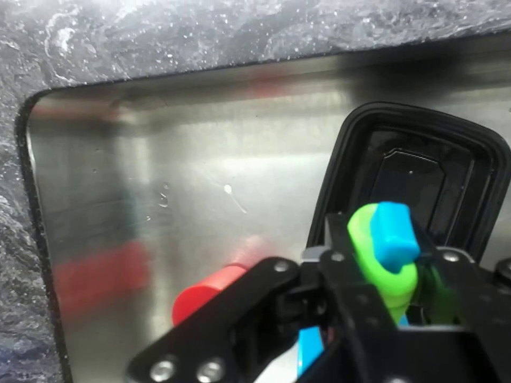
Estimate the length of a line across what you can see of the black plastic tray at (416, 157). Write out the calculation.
Real size ≈ 15.6 cm
Opposite edges: (328, 167), (498, 210)
Size in the image = √((498 - 328)² + (210 - 167)²) = 175 px
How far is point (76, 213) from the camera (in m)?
0.387
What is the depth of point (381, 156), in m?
0.405
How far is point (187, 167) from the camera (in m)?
0.447
